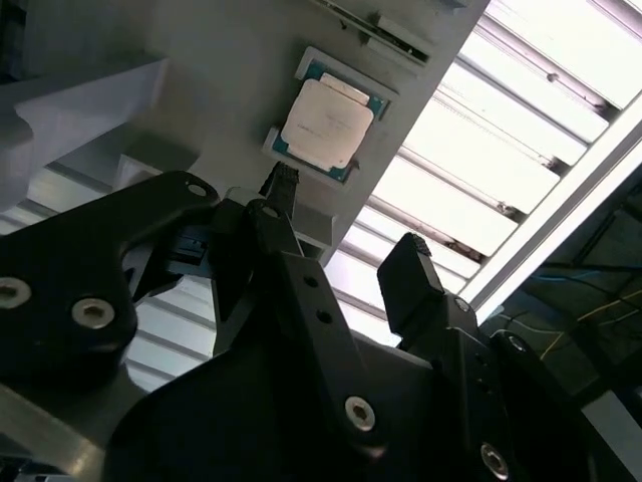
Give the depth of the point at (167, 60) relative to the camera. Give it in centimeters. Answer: Approx. 22.0 cm
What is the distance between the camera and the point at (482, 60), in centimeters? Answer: Approx. 22.2 cm
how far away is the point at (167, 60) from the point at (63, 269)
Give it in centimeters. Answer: Approx. 18.9 cm
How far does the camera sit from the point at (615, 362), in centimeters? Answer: Approx. 142.3 cm
